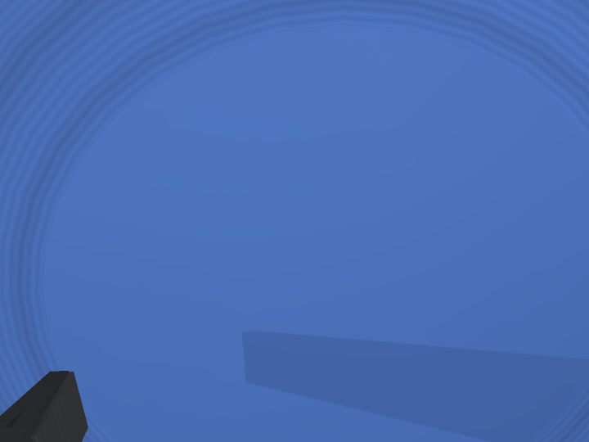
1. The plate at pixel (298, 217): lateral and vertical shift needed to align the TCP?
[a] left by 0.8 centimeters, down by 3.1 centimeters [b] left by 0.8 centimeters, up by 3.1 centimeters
b
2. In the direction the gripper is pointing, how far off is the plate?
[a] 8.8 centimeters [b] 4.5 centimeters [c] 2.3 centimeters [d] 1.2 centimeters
c
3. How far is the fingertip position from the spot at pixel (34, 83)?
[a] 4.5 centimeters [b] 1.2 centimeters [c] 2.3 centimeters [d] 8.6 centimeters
d
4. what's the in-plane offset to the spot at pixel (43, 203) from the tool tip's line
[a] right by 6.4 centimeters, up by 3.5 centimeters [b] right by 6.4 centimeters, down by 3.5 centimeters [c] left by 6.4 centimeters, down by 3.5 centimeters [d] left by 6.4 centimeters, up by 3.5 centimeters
d
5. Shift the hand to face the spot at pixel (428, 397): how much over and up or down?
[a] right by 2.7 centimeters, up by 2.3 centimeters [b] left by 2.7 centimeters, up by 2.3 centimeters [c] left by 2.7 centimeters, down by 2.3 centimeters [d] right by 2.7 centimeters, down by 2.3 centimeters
d
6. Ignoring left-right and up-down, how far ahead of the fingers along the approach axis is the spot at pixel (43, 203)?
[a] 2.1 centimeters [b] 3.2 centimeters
a
